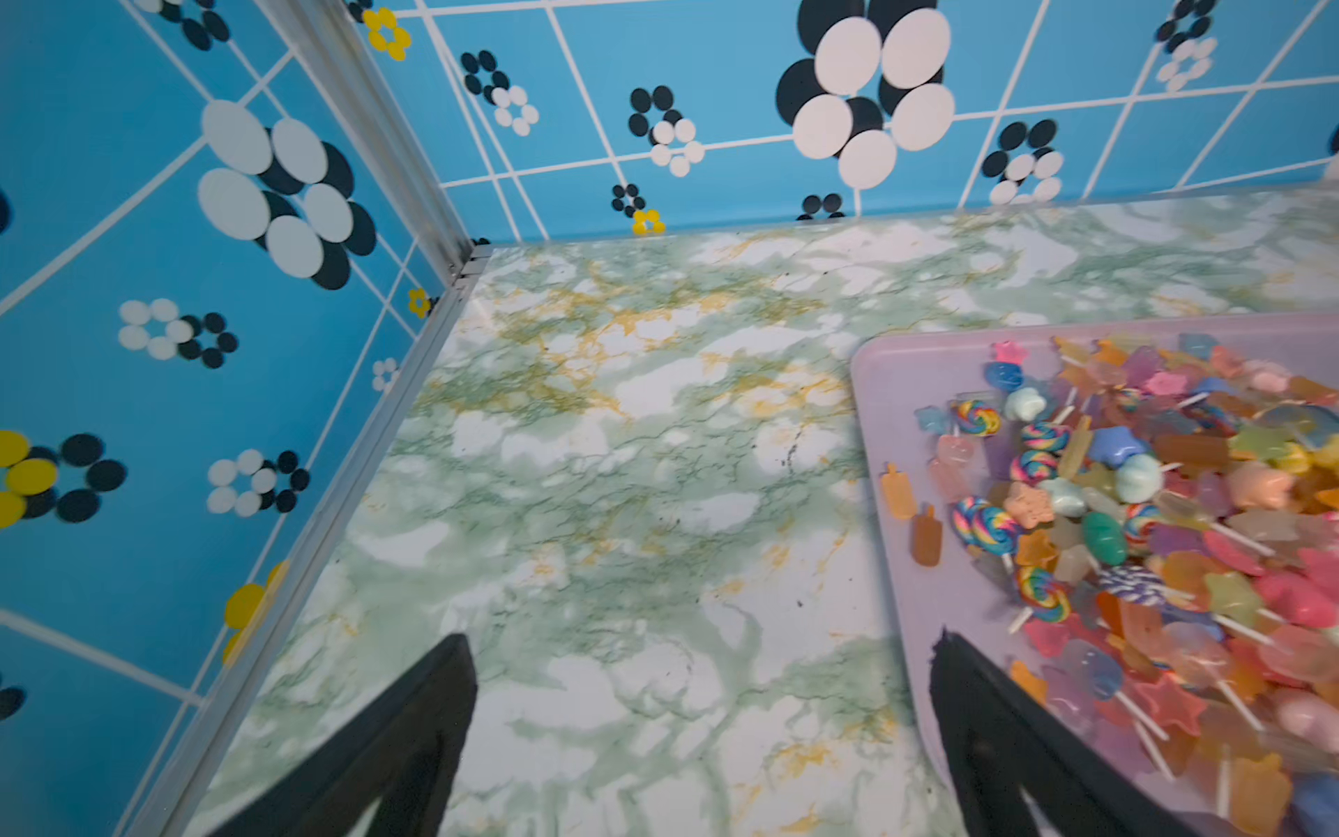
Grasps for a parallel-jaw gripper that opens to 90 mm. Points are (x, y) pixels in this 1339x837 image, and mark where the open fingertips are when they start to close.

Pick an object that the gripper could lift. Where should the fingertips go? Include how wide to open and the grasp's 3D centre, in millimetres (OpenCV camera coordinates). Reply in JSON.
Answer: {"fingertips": [[861, 550], [910, 549]], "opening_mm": 28, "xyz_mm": [116, 87, 280]}

